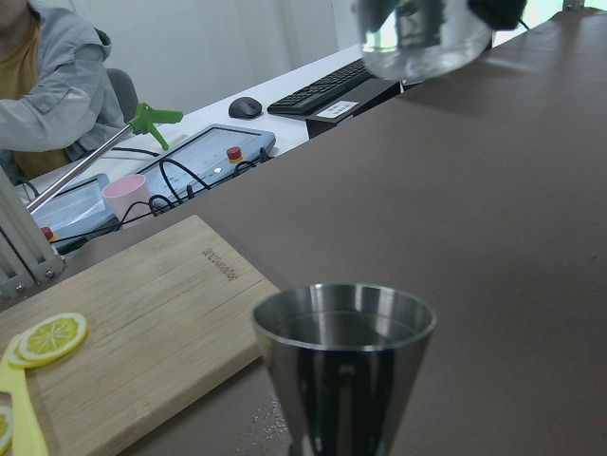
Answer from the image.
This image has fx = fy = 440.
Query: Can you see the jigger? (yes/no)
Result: Yes.
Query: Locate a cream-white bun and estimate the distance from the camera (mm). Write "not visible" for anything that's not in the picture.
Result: not visible
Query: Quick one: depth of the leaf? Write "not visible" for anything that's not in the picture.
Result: not visible
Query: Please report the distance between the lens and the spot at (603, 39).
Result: 834 mm.
